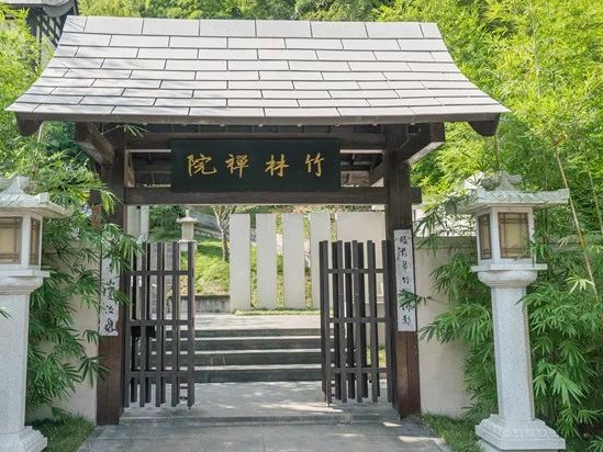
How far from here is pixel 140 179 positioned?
609 cm

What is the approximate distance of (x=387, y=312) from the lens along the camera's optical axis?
189 inches

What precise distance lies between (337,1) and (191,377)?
422 inches

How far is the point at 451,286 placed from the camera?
175 inches

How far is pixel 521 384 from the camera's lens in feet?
12.3

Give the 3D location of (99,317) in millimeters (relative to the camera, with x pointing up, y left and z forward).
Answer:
(-749, 1654, 4261)

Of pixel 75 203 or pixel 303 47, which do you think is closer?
pixel 75 203

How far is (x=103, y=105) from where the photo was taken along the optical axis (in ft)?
11.9

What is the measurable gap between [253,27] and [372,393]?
364cm

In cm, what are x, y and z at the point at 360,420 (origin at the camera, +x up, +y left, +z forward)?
(-162, -48, 452)

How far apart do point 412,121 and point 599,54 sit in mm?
1783

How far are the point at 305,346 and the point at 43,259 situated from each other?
12.1 feet

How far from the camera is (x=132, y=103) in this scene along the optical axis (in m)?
3.69

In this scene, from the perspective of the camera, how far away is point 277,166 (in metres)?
4.41

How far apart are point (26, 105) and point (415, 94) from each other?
9.33 ft

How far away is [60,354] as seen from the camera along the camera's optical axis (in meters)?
4.03

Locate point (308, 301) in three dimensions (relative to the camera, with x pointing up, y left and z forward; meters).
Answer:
(-1.47, -0.11, 10.49)

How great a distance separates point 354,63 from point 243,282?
242 inches

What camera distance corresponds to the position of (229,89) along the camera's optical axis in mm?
4156

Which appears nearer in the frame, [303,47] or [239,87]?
[239,87]

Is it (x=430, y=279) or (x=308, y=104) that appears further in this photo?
(x=430, y=279)
